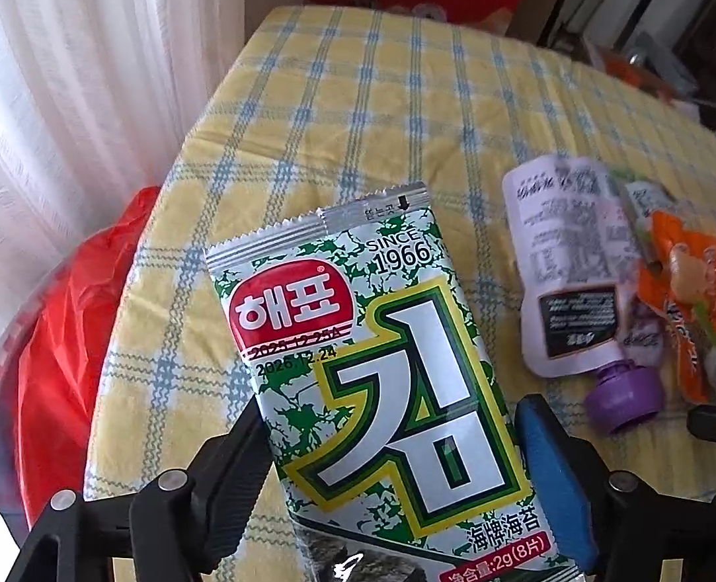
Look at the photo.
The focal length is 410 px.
Input: At what distance from the camera does the surface at (x=647, y=430) appear in m? Roughly is fine.
Output: 0.13
Input: Tell me how far into the scene the surface at (x=545, y=534) sits, measured from the camera. (in m) Roughly is fine.
Output: 0.09
Input: Which is further off, the surface at (x=464, y=129) or the surface at (x=374, y=339)?
Output: surface at (x=464, y=129)
Input: Which has more distance from the camera: the surface at (x=383, y=75) or the surface at (x=413, y=566)?
Output: surface at (x=383, y=75)
Input: Work out how far the surface at (x=340, y=121) is from the camera's viewpoint. (in m) Roughly is fine.
Output: 0.19
Input: If you stretched a string from the surface at (x=383, y=75) straight to the surface at (x=545, y=534), how long would it be in m? Roughly is fine.
Output: 0.24
Input: Report the point-to-point distance between the surface at (x=413, y=566) and the surface at (x=340, y=121). (in m) Roughly is fine.
Output: 0.19
